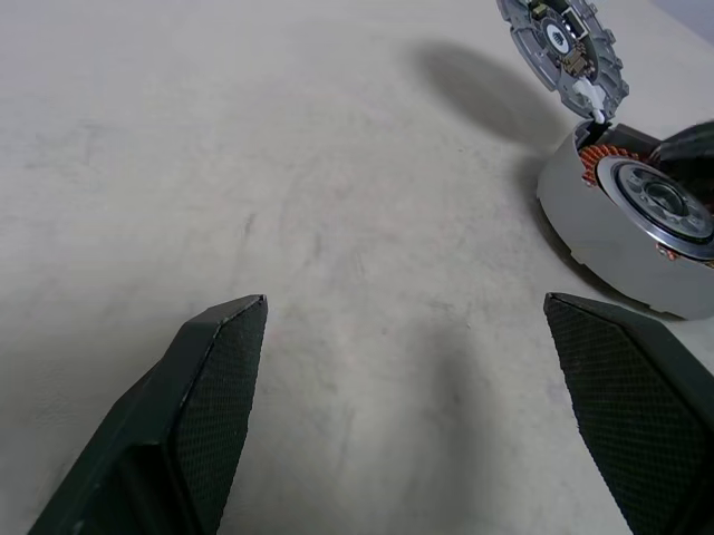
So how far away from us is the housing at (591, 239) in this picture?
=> About 0.149 meters from the camera.
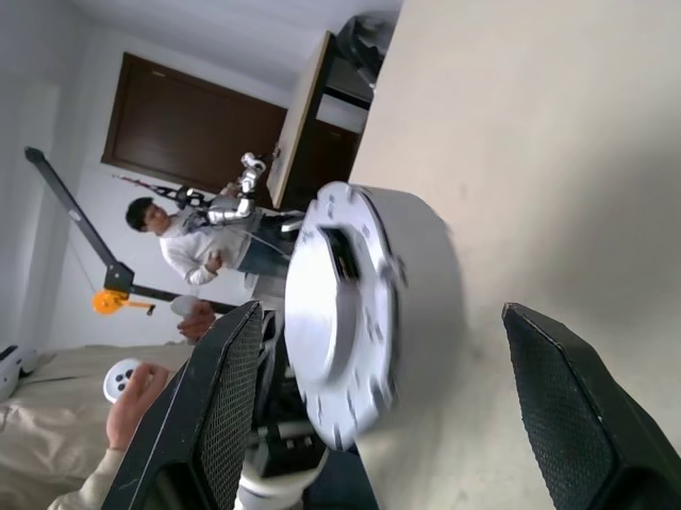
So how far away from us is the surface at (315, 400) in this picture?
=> About 0.135 meters from the camera.
